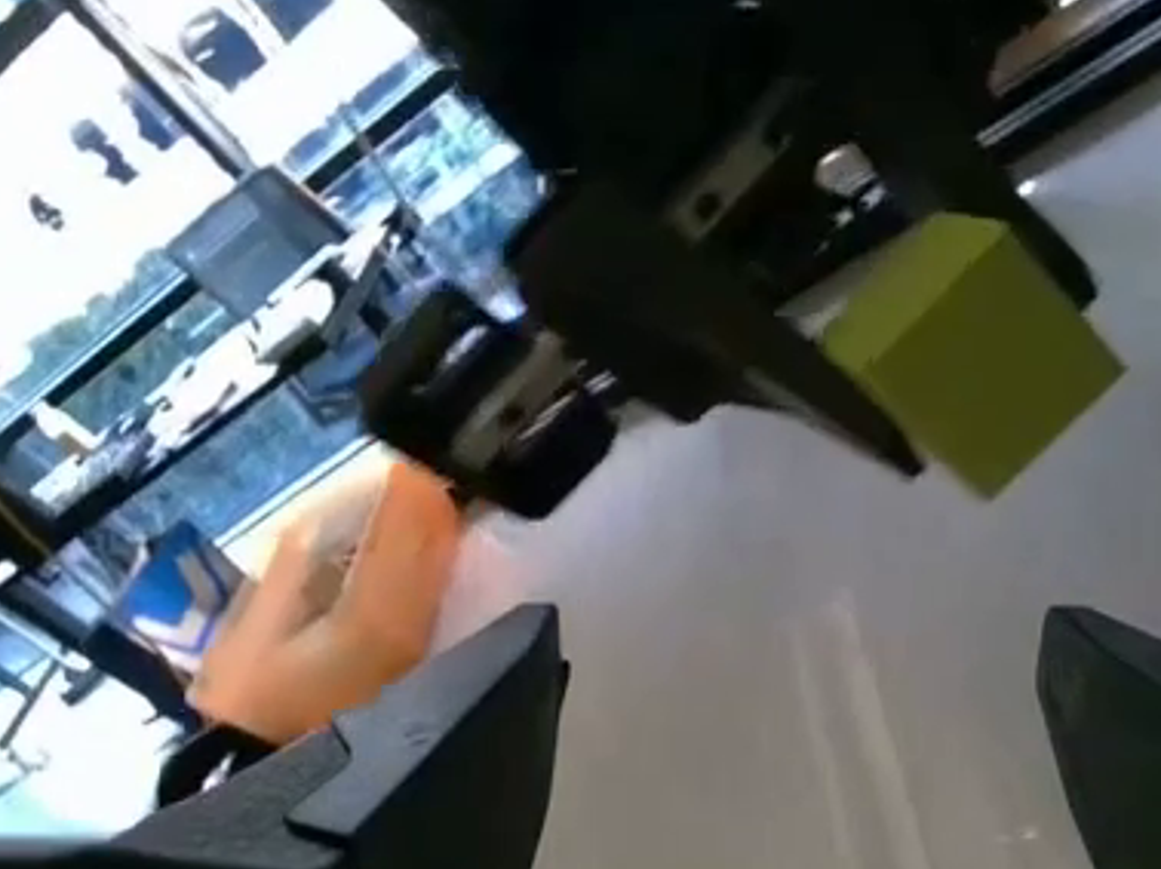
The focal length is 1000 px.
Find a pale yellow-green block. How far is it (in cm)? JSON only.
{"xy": [959, 336], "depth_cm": 14.1}
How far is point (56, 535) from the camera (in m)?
2.080
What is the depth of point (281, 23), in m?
2.960
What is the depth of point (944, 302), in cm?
13.9
